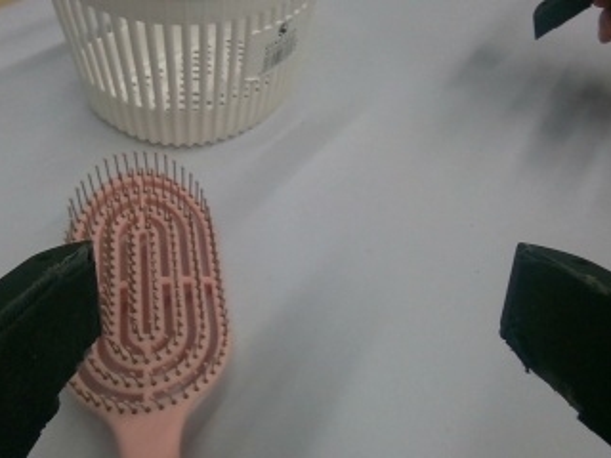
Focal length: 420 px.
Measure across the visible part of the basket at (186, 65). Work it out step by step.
True size ≈ 12.6 cm
Edge pixels: (79, 73), (293, 73)
Size in pixels = 293 - 79 = 214 px
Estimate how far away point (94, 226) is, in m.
0.206
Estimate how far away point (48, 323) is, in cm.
7.1
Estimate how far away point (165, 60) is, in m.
0.207
